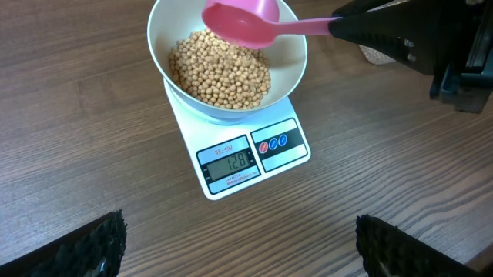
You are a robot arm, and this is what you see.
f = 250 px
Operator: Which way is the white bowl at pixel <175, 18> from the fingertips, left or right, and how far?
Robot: 3.2 inches left.
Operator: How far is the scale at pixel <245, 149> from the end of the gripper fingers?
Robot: Around 8.7 inches.
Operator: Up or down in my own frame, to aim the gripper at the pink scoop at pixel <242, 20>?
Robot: Up.
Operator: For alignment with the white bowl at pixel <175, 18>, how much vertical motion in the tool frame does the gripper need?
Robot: 2.8 inches up.
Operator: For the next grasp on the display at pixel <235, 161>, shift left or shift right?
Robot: Left.
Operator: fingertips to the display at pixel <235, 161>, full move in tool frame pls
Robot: 0.6 inches left, 3.6 inches down and 7.8 inches forward.
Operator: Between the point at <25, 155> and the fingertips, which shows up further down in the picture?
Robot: The fingertips.
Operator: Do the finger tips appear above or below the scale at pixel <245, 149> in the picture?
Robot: Below.
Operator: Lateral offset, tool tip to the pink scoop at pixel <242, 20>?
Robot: 0.2 inches left.
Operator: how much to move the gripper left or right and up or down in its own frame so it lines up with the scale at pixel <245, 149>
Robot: 0.1 inches left and 3.1 inches down.
